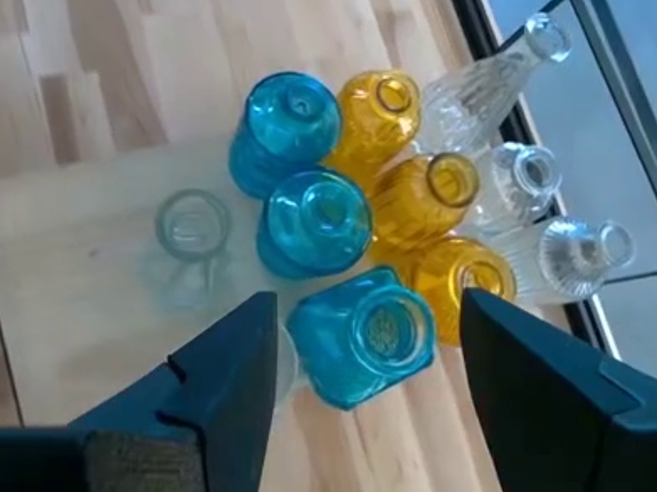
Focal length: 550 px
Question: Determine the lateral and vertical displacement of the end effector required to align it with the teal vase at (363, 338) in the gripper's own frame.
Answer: Right by 1.2cm, then down by 9.7cm.

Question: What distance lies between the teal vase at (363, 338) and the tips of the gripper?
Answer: Roughly 17.3cm.

